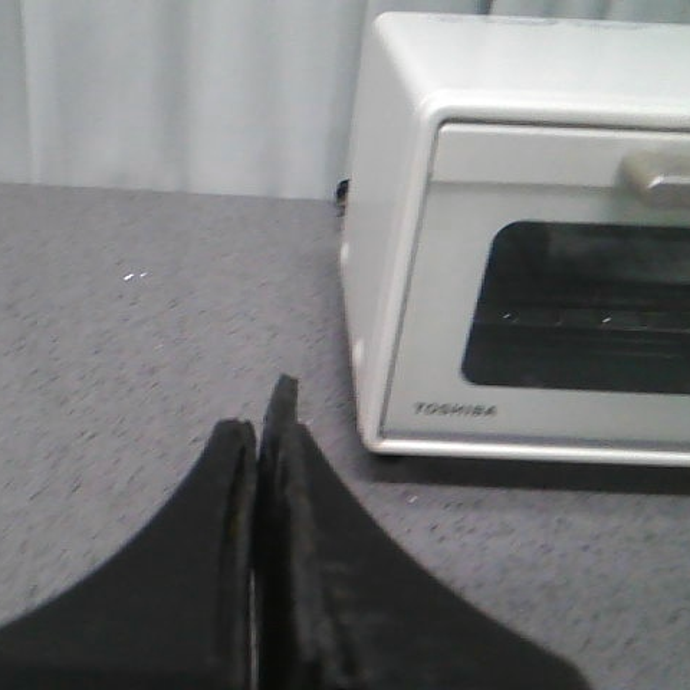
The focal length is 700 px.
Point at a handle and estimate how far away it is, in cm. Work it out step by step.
Position in the image: (661, 178)
Opposite edges: (673, 206), (675, 156)
Span in the image = √((675 - 673)² + (206 - 156)²) = 50 px
Physical span ≈ 2.0 cm
Distance = focal length · physical span / span in the image = 700 · 2.0 / 50 = 28.0 cm
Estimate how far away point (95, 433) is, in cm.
40.5
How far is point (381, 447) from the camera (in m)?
0.357
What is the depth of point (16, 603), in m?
0.310
